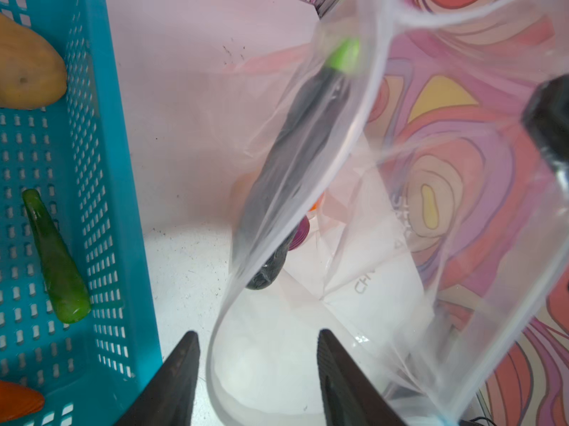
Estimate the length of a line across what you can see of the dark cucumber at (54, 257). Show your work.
Physical span ~ 10.3 cm
Edge pixels: (29, 189), (78, 320)
Span in pixels = sqrt((78 - 29)**2 + (320 - 189)**2) = 140 px
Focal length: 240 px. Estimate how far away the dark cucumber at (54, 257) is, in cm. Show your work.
Depth = focal length * physical span / span in pixels = 240 * 10.3 / 140 = 17.7 cm
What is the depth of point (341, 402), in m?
0.073
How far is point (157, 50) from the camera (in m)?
0.306
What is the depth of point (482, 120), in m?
0.428
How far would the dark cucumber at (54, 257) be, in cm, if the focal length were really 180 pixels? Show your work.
Depth = focal length * physical span / span in pixels = 180 * 10.3 / 140 = 13.2 cm
